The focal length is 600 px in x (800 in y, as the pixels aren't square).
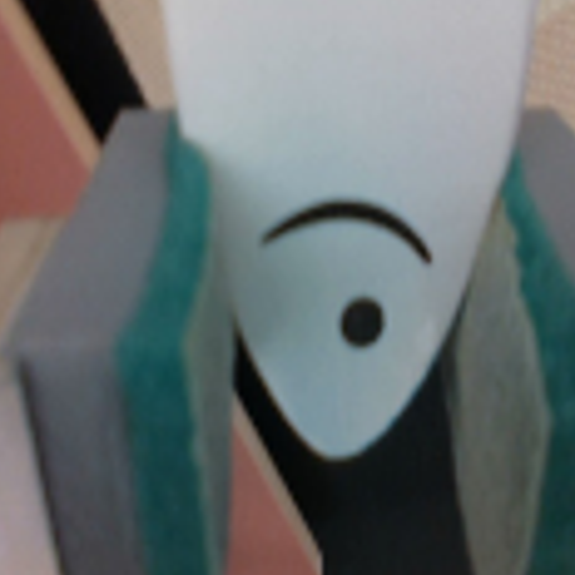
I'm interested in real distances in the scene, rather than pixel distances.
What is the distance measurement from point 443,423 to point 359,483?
0.044 metres

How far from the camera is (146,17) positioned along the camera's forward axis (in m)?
0.202

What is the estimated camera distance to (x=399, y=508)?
283mm

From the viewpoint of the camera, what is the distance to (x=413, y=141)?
6.4cm

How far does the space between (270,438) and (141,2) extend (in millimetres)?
143

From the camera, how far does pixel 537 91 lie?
0.705 ft

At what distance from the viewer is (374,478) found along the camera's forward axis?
0.277 m

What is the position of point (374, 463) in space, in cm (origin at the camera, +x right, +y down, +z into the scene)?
(3.9, 6.0, 27.4)

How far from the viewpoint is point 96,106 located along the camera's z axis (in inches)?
8.32

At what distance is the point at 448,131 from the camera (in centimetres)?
6.4

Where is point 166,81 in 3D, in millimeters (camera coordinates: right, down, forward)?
(-42, -53, 208)

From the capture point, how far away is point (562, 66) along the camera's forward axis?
0.212m

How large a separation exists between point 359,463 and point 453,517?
0.052 m

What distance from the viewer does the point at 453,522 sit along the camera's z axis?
0.286 meters

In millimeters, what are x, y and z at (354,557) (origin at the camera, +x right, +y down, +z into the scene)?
(33, 99, 294)
